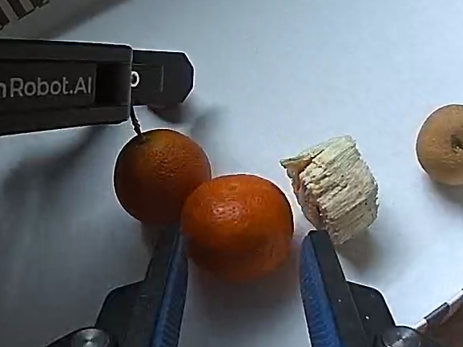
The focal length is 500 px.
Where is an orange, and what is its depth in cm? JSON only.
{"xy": [237, 223], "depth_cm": 11.5}
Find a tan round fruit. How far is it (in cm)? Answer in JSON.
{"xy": [451, 140], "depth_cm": 13.7}
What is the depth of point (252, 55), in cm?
20.7
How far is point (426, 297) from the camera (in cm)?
13.1
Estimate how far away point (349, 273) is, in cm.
14.2
